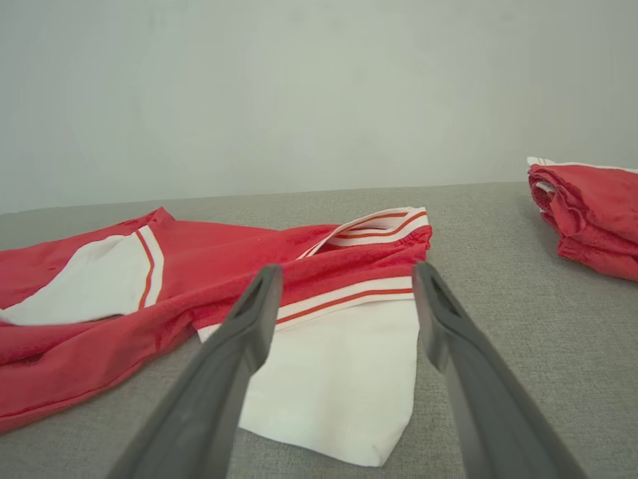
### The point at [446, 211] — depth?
The point at [446, 211] appears at a camera distance of 13.9 inches.

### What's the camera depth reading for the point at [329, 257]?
In this image, the depth of the point at [329, 257] is roughly 9.7 inches.

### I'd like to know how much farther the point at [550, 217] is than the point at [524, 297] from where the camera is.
The point at [550, 217] is farther from the camera than the point at [524, 297] by 2.7 inches.

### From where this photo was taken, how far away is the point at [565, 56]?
From where the picture was taken, the point at [565, 56] is about 18.1 inches away.

